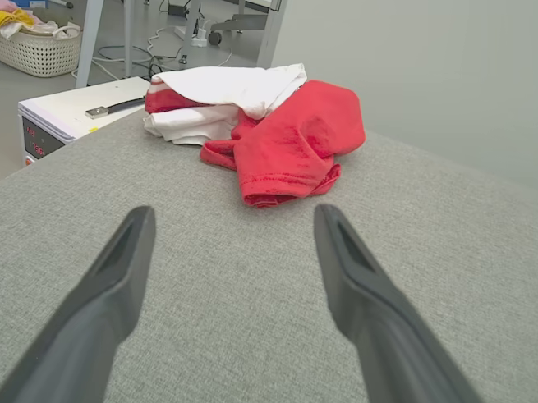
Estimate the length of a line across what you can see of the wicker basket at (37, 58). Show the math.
Physical span ≈ 12.9 cm
Edge pixels: (35, 35), (39, 76)
Apparent span = √((39 - 35)² + (76 - 35)²) = 41 px
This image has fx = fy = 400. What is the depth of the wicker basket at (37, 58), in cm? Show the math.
Distance from the camera = focal length × physical span / apparent span = 400 × 12.9 / 41 = 125.9 cm
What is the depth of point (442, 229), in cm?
33.5
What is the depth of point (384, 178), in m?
0.392
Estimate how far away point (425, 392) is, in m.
0.058
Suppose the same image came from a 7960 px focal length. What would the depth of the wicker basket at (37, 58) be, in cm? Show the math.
Distance from the camera = focal length × physical span / apparent span = 7960 × 12.9 / 41 = 2504.5 cm
